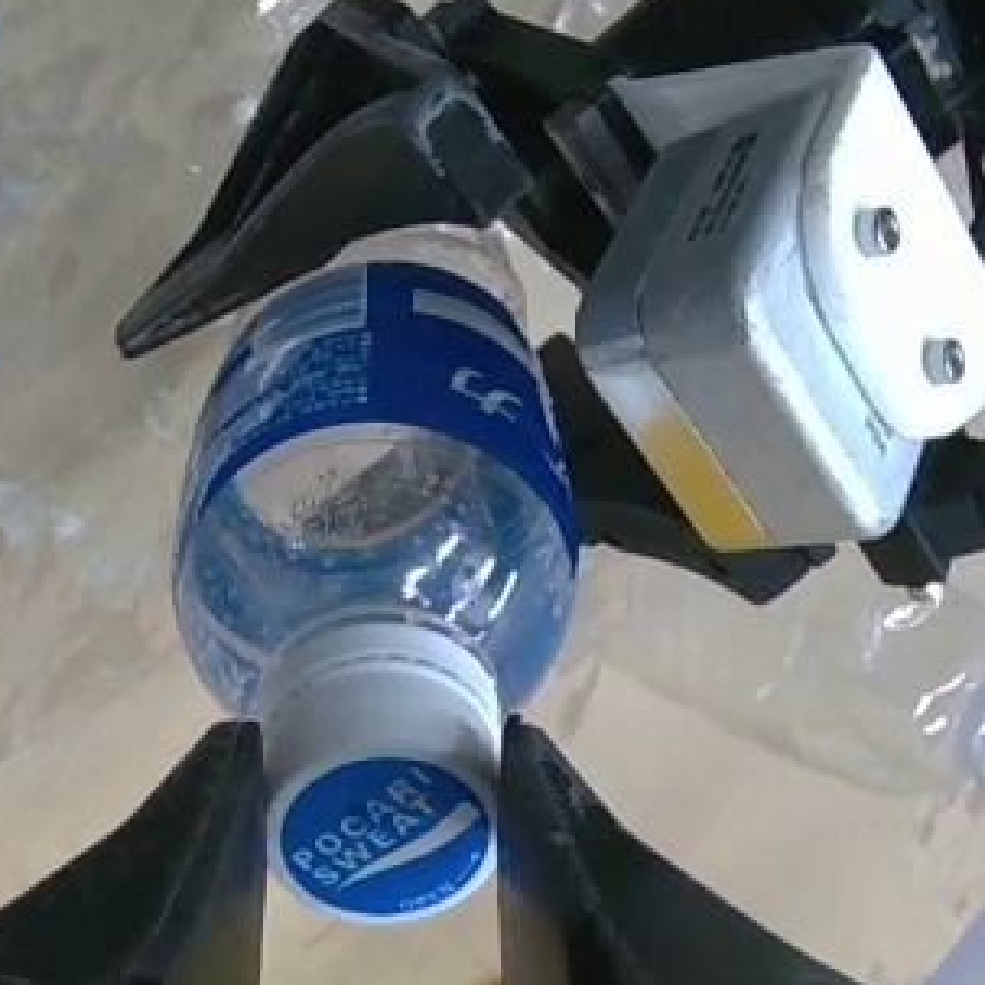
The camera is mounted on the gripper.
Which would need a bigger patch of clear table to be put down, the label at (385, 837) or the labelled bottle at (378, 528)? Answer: The labelled bottle.
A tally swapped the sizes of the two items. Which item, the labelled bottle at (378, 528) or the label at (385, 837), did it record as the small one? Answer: The labelled bottle.
